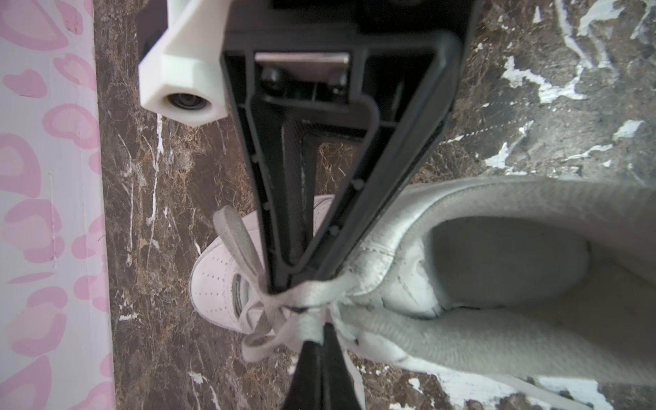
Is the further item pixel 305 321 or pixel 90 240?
pixel 90 240

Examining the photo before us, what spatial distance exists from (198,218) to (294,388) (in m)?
0.24

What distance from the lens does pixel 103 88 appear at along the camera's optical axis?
319 mm

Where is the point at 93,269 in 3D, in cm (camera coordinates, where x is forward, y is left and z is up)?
(33.7, 33.2, -8.9)

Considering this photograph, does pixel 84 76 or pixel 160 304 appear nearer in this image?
pixel 160 304

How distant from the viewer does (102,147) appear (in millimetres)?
322

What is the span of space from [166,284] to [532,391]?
356 millimetres

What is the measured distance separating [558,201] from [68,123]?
1.678 ft

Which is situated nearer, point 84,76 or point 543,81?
point 543,81

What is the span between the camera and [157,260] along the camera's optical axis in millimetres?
286

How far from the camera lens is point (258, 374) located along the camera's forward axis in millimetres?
236

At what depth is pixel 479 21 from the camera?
0.17m

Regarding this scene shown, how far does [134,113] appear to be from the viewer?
0.30 metres

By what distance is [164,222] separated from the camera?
280mm

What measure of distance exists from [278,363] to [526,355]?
0.686 feet

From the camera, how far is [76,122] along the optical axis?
0.33 meters

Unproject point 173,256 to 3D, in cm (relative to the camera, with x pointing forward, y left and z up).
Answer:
(27.6, 17.5, -5.7)
